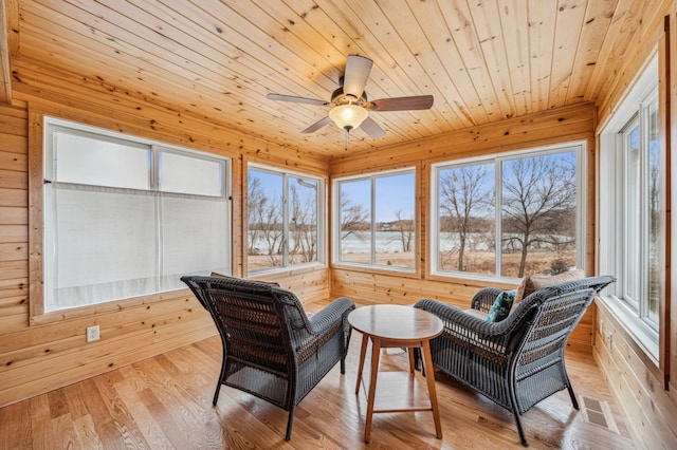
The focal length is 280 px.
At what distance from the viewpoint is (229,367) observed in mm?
1938

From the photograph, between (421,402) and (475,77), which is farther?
(475,77)

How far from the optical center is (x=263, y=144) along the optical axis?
377 centimetres

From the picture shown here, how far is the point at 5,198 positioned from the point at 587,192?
492 centimetres

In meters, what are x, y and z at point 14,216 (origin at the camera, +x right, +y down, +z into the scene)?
(-2.35, -0.07, 2.01)

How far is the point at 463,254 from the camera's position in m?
3.62

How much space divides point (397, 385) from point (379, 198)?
2.90 metres

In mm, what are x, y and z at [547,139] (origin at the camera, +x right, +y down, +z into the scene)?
(2239, -913, 2971)

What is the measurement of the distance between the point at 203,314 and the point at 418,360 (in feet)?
7.66

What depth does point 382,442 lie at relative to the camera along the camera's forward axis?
5.34 feet

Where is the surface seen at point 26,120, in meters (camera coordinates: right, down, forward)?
(-2.31, -0.77, 2.06)

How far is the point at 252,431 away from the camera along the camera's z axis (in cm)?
171

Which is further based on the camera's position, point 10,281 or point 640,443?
point 10,281

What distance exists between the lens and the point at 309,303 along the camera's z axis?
14.6ft

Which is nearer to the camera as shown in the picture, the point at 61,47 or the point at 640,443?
the point at 640,443

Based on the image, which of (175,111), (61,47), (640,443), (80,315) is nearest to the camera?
(640,443)

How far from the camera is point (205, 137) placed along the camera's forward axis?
3137 millimetres

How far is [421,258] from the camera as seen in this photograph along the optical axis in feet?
12.6

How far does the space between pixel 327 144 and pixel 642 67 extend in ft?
10.2

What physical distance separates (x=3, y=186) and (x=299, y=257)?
318 centimetres

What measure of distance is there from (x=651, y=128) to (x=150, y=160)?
13.4 ft

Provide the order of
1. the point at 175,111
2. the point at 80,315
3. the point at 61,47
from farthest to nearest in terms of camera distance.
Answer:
the point at 175,111 → the point at 80,315 → the point at 61,47

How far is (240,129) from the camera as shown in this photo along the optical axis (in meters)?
3.42
